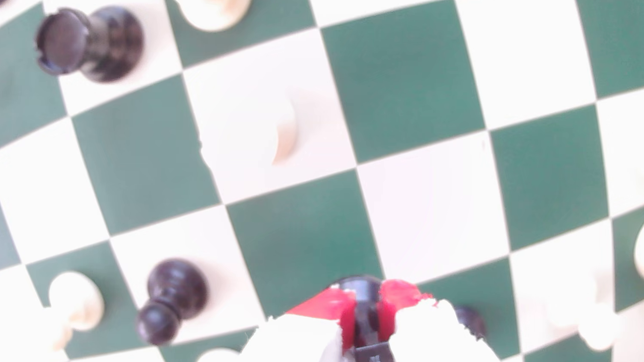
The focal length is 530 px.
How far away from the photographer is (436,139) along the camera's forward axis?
13.8 cm

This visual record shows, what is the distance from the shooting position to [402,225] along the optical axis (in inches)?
5.63

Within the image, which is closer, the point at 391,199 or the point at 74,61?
the point at 74,61

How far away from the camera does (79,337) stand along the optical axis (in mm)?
150

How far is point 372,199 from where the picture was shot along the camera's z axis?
14.1cm

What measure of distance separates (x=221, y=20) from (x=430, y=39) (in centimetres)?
5.4

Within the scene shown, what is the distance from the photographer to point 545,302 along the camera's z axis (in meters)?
0.149

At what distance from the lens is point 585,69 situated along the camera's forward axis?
133 mm

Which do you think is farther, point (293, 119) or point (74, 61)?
point (293, 119)

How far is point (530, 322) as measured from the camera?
0.151 meters

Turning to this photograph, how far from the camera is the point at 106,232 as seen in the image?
143 millimetres

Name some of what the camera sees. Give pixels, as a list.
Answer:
- black knight (364,304)

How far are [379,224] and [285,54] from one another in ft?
0.170

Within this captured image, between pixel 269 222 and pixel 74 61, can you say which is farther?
pixel 269 222

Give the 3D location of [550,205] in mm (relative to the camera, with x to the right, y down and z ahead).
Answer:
(67, 7, 142)

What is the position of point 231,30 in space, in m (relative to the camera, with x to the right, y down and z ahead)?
(-0.024, -0.039, 0.131)

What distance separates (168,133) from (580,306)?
12.7cm

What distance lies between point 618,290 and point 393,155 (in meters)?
0.093
